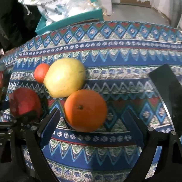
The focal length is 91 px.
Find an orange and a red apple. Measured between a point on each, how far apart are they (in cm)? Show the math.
Orange: at (85, 110), depth ≈ 11.1 cm
Red apple: at (23, 102), depth ≈ 12.4 cm
Offset across the image ≈ 11.1 cm
Depth offset = 12.4 - 11.1 = 1.3 cm
Total distance = √(offset across the image² + depth offset²) = √(11.1² + 1.3²) = 11.2 cm
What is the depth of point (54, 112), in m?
0.097
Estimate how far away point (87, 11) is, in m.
0.303
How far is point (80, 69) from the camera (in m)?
0.148
